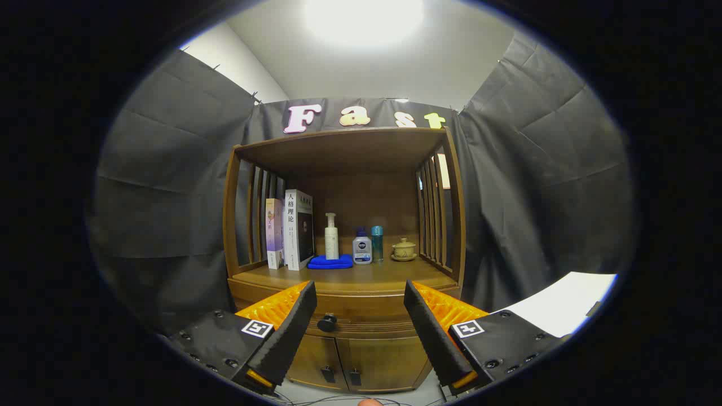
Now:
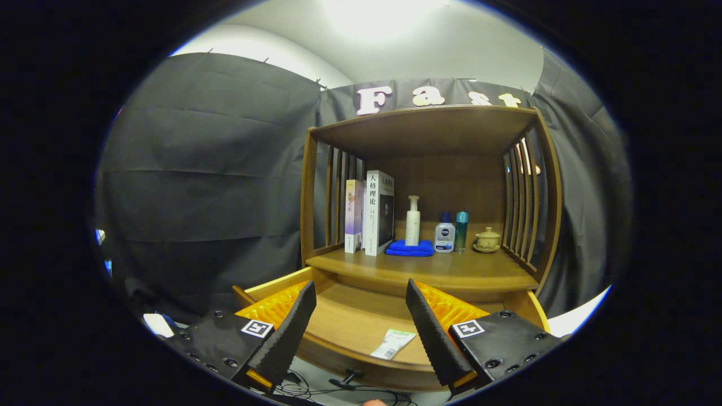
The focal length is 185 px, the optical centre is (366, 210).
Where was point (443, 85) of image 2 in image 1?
[372, 105]
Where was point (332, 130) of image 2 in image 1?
[256, 149]
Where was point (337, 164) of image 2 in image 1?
[258, 182]
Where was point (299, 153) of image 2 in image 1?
[223, 170]
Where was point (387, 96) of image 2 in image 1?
[316, 114]
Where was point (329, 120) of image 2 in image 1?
[255, 137]
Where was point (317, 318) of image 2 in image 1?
hidden
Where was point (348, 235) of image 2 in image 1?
[271, 252]
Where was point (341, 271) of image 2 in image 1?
[268, 285]
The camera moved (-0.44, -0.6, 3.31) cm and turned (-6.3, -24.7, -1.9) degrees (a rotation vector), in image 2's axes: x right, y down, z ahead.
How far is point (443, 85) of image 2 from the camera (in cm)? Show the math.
Match in image 1: (372, 105)
Lens distortion: too large to triangulate
Depth ≈ 107.7 cm
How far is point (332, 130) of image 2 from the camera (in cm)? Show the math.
Match in image 1: (256, 149)
Lens distortion: too large to triangulate
Depth ≈ 43.1 cm
